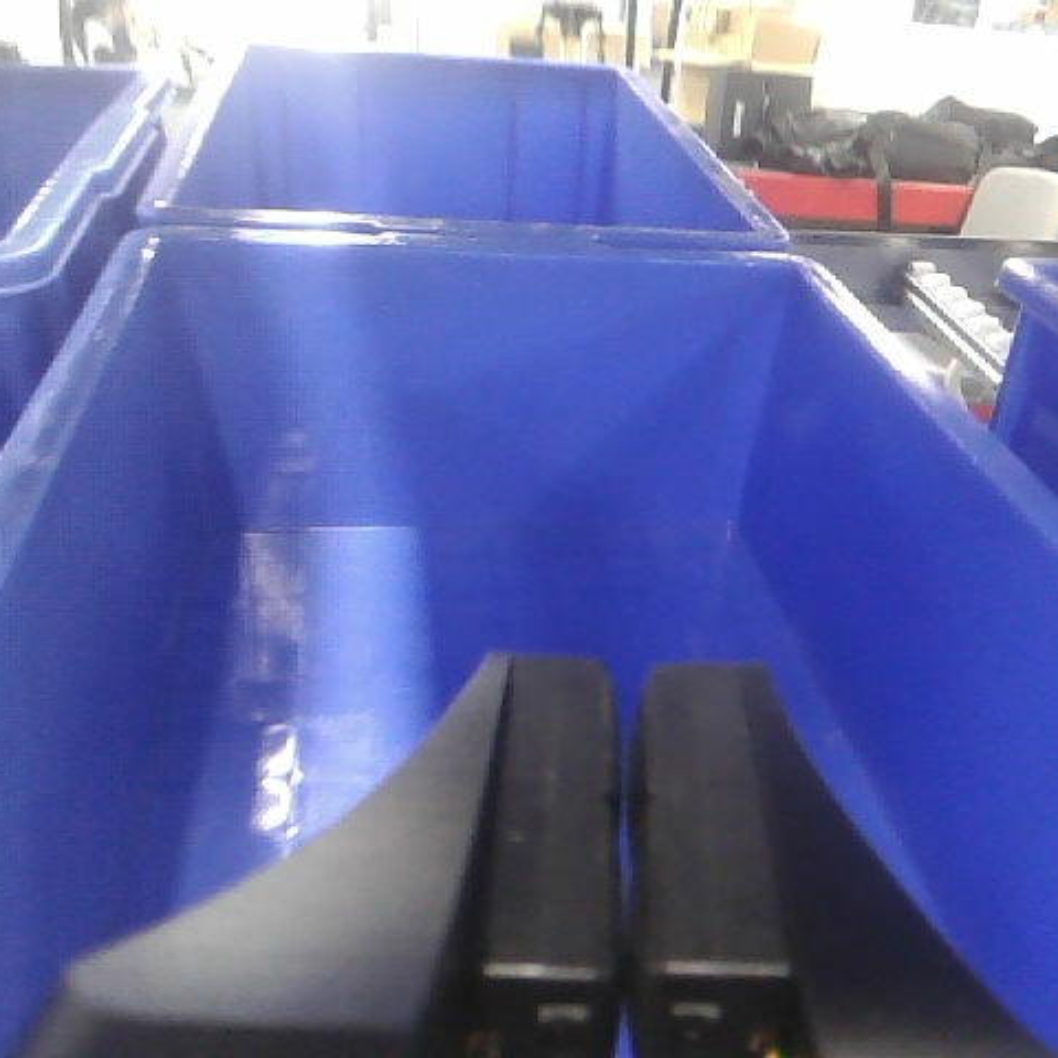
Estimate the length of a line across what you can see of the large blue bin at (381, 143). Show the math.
Physical size ≈ 33.4 cm
Opposite edges: (189, 135), (715, 157)
Apparent size = √((715 − 189)² + (157 − 135)²) = 526 px
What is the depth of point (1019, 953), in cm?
37.9
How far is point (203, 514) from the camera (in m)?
0.560
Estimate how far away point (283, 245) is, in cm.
52.4
